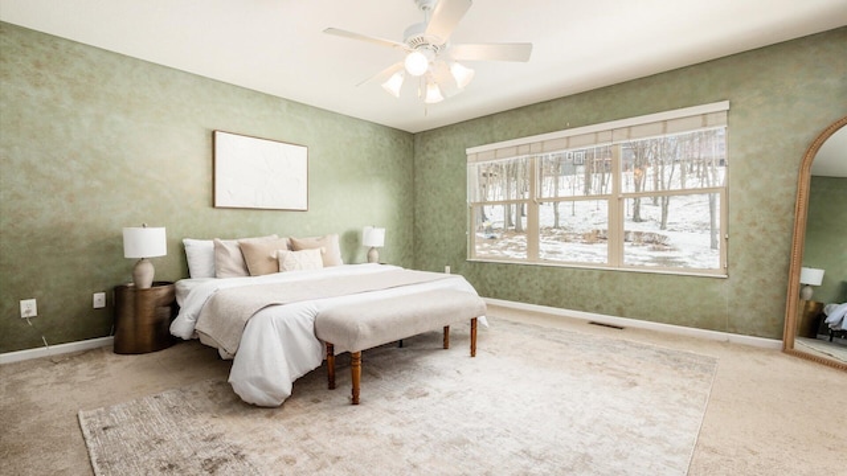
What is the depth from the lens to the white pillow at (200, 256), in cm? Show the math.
Opposite edges: (198, 238), (198, 278)
True span across the line of sight ≈ 37.4 cm
Apparent span = 278 - 238 = 40 px
Focal length ≈ 390 px
Depth = focal length × true span / apparent span = 390 × 37.4 / 40 = 364.6 cm
